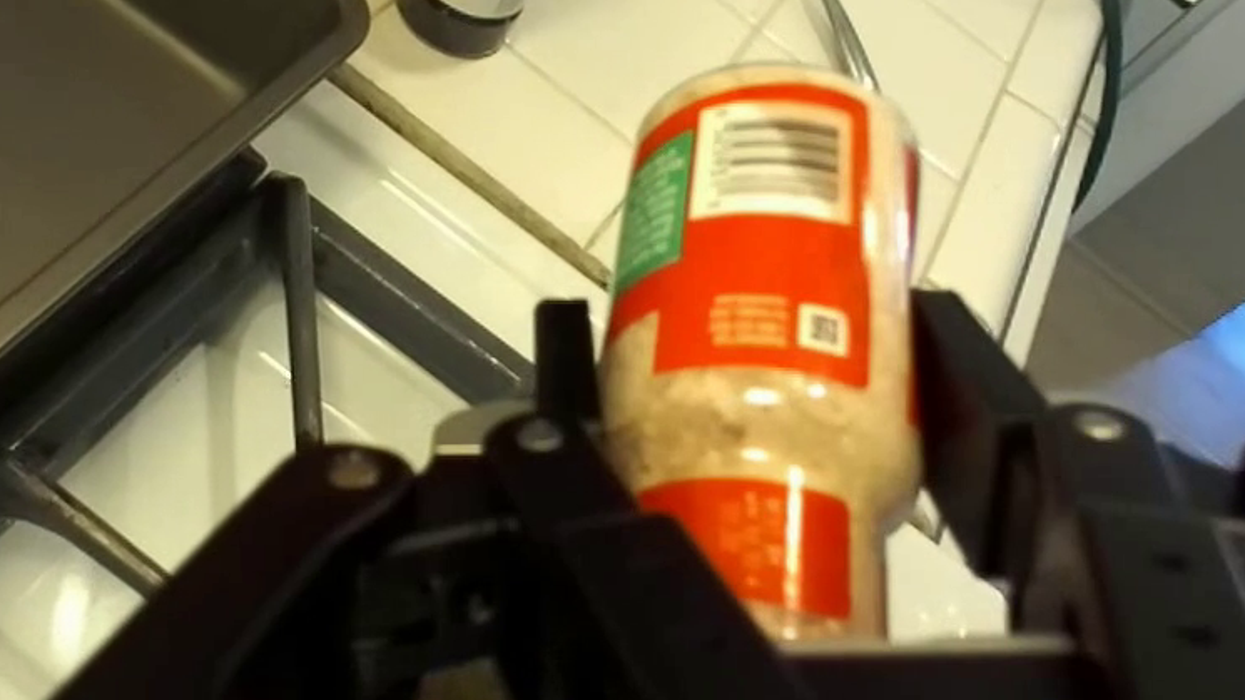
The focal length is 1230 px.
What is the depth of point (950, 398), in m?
0.15
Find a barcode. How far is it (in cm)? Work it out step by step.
Pixel: (771, 166)
Opposite edges: (701, 158), (848, 163)
Span in pixels = √((848 - 701)² + (163 - 158)²) = 147 px
Actual span ≈ 2.0 cm
Depth = focal length · actual span / span in pixels = 1230 · 2.0 / 147 = 16.7 cm
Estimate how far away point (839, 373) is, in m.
0.15
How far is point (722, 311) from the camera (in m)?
0.15
